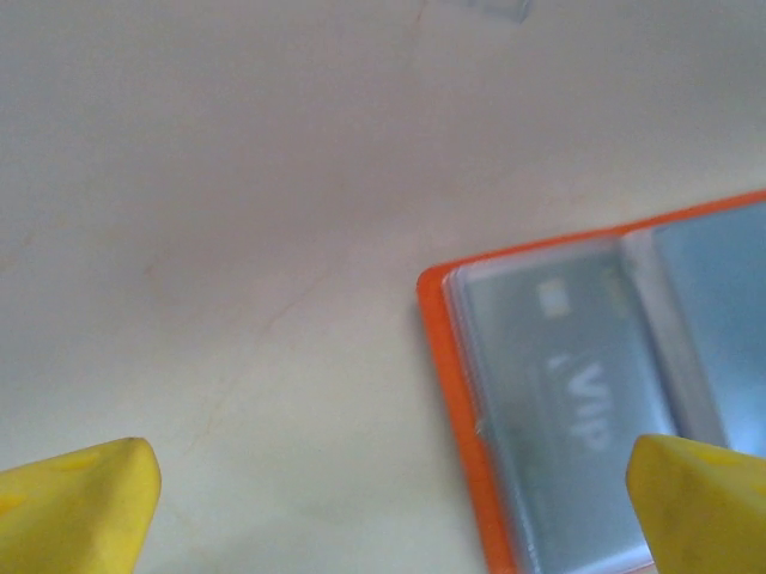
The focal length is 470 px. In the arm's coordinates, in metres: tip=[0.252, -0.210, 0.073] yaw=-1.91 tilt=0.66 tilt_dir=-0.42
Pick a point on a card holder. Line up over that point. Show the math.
Card holder: pixel (563, 395)
Where the gripper would land: (379, 433)
Gap right in the image ≈ 0.061 m
Gap up in the image ≈ 0.011 m
Image right, in the arm's axes = (cos(yaw), sin(yaw)) = (cos(-1.91), sin(-1.91)) = (-0.333, -0.943)
Image up, in the arm's axes = (-sin(yaw), cos(yaw)) = (0.943, -0.333)
Move = gap right × image right + gap up × image up = 0.061 × (-0.333, -0.943) + 0.011 × (0.943, -0.333) = (-0.010, -0.061) m
Target = tip + move = (0.252, -0.210) + (-0.010, -0.061) = (0.242, -0.271) m
Distance to move = √((-0.010)² + (-0.061)²) = 0.062 m
Lined up to begin with (within 0.02 m)? 0.062 ≥ 0.02, so no
